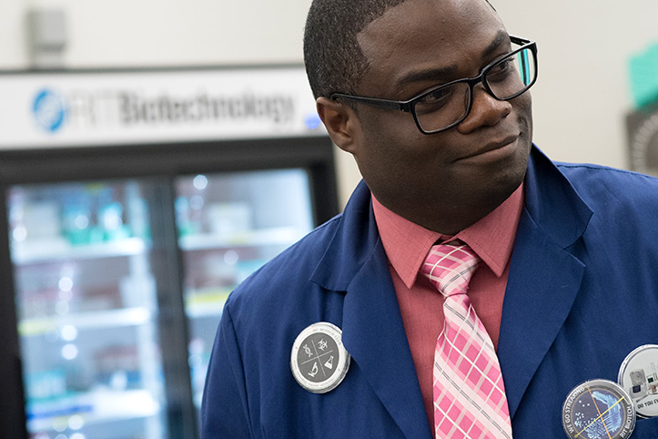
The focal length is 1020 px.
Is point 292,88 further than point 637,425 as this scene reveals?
Yes

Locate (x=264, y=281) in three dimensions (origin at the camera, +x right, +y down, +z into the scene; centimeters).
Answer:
(-8, 8, 128)

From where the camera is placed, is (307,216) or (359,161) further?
(307,216)

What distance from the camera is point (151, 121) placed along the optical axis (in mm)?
3913

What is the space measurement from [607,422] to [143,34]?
14.4 ft

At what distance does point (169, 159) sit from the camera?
3.94m

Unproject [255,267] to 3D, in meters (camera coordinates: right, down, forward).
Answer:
(-0.34, 0.22, 4.65)

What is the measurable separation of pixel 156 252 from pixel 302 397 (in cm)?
315

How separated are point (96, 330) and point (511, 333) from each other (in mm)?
3721

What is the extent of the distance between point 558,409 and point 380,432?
19cm

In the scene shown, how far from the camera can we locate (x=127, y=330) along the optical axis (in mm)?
4556

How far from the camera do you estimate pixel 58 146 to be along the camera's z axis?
3706 millimetres

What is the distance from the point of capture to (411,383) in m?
1.11

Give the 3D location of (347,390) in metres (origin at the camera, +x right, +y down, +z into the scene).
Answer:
(0.02, 0.19, 1.16)

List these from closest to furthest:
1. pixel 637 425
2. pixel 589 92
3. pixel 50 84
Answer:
pixel 637 425
pixel 50 84
pixel 589 92

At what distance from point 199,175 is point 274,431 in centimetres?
293

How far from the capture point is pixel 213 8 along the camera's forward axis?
533 centimetres

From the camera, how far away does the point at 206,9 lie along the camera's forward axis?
531 centimetres

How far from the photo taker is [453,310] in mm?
1120

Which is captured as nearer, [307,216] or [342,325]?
[342,325]

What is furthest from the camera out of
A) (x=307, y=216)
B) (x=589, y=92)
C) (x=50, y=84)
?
(x=589, y=92)

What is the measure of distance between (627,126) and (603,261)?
14.1 ft

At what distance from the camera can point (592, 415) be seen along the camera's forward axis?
1054 mm
